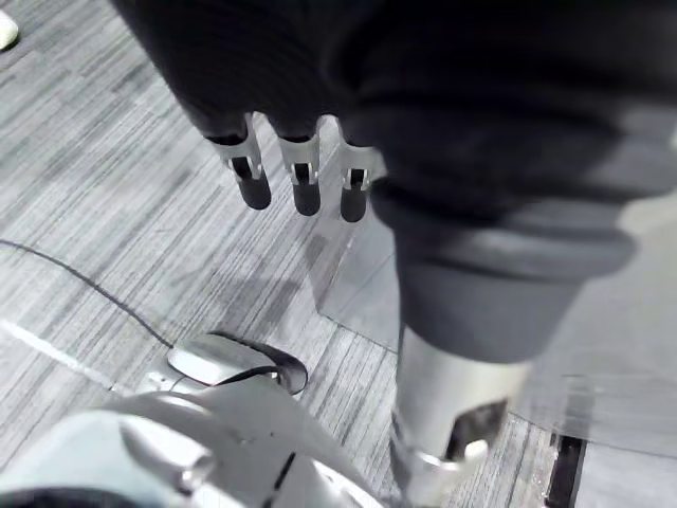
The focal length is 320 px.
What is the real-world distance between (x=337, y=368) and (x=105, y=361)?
376 mm

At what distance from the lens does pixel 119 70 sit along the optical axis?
0.675 meters

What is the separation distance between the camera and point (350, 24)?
0.043 metres

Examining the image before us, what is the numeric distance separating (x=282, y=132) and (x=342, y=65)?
4.9 cm

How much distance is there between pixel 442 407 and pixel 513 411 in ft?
1.920

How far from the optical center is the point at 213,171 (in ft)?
2.105

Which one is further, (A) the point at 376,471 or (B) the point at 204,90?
(A) the point at 376,471

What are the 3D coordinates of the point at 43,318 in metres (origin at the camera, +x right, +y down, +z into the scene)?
(-0.488, 0.087, 0.512)

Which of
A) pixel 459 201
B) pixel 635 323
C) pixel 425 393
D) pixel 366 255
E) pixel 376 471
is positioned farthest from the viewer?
pixel 376 471

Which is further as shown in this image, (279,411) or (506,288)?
(279,411)

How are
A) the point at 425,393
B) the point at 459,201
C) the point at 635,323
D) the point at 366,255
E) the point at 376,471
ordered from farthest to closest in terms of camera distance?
the point at 376,471, the point at 366,255, the point at 635,323, the point at 425,393, the point at 459,201

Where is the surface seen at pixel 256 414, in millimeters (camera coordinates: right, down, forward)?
(-51, 85, 180)

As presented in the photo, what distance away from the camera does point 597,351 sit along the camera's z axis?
24.0 cm

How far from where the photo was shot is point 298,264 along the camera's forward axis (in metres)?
0.615

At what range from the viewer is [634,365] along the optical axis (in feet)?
0.770

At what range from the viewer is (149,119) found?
65.2cm

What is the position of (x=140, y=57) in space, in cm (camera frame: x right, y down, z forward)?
(-44.9, -44.8, 69.2)

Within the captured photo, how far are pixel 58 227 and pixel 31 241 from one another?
0.046 m

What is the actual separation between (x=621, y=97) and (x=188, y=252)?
0.634m

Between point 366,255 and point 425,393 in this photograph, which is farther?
point 366,255

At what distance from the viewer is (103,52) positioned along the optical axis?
68.1 centimetres

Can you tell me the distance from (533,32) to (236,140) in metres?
0.109

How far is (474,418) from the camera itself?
10.4 cm
